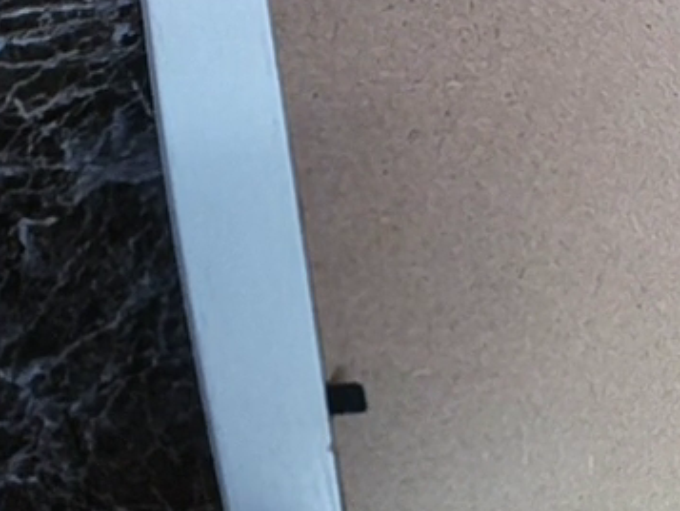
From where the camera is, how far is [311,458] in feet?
0.290

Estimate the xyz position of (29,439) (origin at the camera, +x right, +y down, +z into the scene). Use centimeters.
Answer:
(-4.5, 2.7, 8.6)

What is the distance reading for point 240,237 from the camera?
0.282ft

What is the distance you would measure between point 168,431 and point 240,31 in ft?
0.192

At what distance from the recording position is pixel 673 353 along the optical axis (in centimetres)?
11.4

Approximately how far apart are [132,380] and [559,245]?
0.071 meters

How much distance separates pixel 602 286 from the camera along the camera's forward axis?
4.23 inches

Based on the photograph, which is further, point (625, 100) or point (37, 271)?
point (625, 100)

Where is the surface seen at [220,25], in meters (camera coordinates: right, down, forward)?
(-0.016, -0.032, 0.085)

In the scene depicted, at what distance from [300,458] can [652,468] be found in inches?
2.92

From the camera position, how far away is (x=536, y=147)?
0.336ft

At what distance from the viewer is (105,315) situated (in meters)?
0.088

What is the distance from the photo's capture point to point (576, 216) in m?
0.105

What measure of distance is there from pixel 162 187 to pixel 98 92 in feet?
0.055

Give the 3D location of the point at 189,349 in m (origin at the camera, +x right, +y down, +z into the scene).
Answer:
(-0.022, 0.014, 0.092)

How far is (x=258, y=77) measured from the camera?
8.7cm

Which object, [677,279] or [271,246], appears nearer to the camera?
[271,246]

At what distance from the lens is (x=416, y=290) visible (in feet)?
0.319

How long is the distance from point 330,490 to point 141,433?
29 mm

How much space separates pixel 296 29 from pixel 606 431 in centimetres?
8.7
